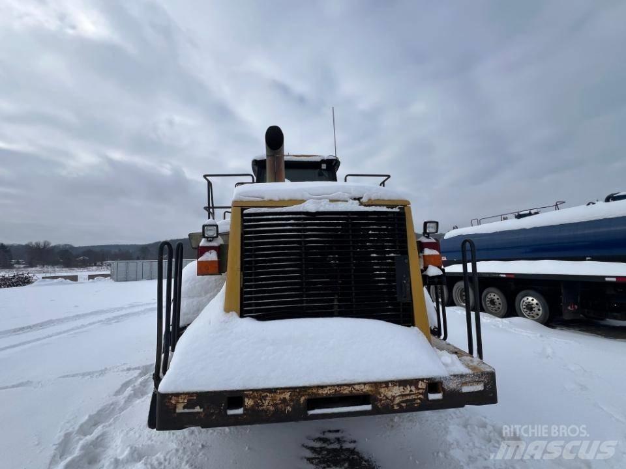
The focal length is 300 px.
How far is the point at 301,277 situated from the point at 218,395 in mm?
998

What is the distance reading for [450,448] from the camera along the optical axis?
7.97 ft

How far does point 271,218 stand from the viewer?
248 cm

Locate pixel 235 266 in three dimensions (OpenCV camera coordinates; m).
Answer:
(-0.61, 0.25, 2.40)

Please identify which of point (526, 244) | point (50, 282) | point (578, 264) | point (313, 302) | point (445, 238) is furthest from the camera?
point (50, 282)

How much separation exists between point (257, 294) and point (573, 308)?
7134 millimetres

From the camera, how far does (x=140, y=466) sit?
2.23m

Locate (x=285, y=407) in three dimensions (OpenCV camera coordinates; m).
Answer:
(-0.16, 1.04, 1.82)

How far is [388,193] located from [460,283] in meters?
7.39

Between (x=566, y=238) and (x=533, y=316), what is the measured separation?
1.90 metres

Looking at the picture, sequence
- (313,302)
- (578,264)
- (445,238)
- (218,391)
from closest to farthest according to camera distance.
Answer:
(218,391), (313,302), (578,264), (445,238)

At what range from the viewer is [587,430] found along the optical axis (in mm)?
2643

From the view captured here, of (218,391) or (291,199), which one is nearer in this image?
(218,391)

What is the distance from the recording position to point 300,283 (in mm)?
2428

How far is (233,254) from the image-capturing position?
241 centimetres

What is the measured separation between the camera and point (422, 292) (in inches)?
100

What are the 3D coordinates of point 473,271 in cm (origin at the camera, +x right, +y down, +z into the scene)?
(131, 30, 247)

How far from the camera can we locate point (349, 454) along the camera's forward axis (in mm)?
2418

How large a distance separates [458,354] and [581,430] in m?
1.41

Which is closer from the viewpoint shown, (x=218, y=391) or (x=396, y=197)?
(x=218, y=391)

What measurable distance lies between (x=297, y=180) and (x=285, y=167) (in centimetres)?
33

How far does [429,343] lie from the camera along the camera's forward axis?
2.34 meters

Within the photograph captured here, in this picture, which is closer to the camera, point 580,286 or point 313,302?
point 313,302
